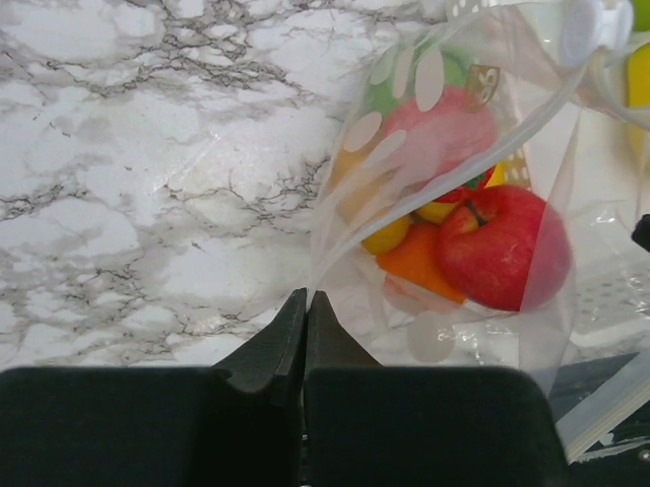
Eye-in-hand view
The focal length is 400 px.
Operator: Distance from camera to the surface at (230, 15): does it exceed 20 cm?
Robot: Yes
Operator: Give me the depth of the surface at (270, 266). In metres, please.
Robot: Roughly 0.344 m from the viewpoint.
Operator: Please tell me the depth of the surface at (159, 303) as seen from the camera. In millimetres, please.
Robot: 340 mm from the camera.
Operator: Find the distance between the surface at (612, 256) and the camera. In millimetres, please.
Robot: 359 mm, roughly.
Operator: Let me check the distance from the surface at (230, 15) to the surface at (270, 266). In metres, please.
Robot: My estimate is 0.207 m.
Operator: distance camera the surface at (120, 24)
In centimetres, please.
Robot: 31.2 cm from the camera.
